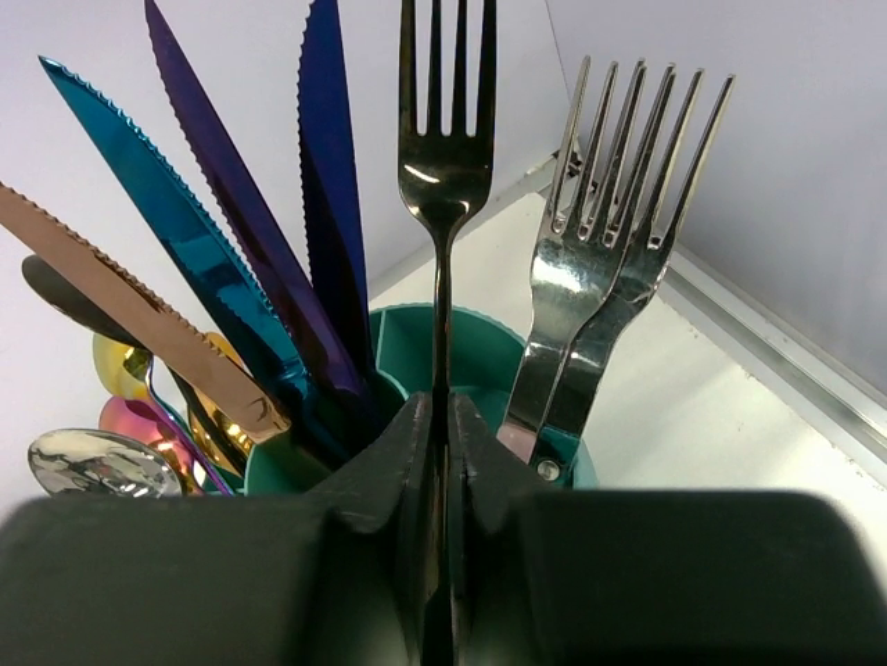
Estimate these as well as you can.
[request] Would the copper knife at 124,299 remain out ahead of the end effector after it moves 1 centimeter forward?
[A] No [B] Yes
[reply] [B] Yes
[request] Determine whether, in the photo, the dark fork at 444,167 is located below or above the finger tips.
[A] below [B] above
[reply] [B] above
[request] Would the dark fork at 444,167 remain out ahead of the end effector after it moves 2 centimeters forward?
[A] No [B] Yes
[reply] [B] Yes
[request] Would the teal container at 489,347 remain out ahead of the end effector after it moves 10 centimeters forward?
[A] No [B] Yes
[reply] [A] No
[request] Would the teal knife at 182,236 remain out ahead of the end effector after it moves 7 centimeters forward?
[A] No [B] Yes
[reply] [A] No
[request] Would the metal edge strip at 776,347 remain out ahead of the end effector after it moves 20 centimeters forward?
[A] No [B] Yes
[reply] [A] No
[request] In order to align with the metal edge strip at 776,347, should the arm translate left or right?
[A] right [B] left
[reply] [A] right
